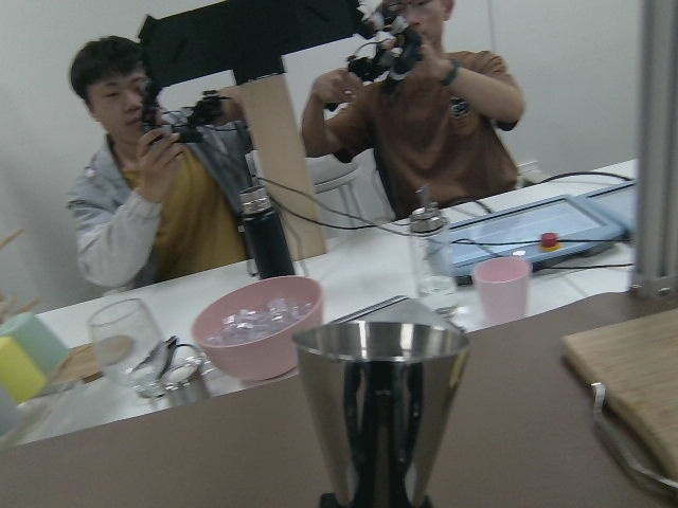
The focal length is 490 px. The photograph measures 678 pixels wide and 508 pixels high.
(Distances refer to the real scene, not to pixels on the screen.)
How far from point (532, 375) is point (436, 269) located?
0.998ft

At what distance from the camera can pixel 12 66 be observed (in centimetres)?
205.4

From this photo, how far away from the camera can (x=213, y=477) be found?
0.417m

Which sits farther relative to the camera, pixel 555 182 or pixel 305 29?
pixel 555 182

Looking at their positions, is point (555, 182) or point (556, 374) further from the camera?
point (555, 182)

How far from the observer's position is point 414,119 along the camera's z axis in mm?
1445

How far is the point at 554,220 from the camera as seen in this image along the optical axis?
899 millimetres

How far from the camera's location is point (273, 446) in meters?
0.436

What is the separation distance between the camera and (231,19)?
3.046ft

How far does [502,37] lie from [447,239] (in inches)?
72.32

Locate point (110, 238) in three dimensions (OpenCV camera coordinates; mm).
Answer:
(-506, -40, 1090)

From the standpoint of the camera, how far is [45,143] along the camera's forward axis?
2.178 meters

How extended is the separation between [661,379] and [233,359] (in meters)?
0.464

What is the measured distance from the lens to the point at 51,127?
216.0 cm

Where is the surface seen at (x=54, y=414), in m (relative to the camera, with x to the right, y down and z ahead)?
(-0.435, 0.241, 0.749)

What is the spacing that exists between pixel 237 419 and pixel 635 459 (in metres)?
0.334

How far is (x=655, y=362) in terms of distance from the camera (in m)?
0.393

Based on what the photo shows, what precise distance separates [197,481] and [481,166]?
124.7 cm

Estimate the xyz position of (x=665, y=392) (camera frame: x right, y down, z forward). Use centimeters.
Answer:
(24.2, 10.0, 36.3)

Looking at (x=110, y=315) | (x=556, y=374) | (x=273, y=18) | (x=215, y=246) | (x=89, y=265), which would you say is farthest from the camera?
(x=215, y=246)

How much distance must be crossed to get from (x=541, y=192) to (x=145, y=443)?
96.8cm

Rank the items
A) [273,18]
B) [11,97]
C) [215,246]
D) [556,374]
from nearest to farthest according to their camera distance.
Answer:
[556,374]
[273,18]
[215,246]
[11,97]

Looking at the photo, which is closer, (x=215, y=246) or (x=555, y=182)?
(x=555, y=182)
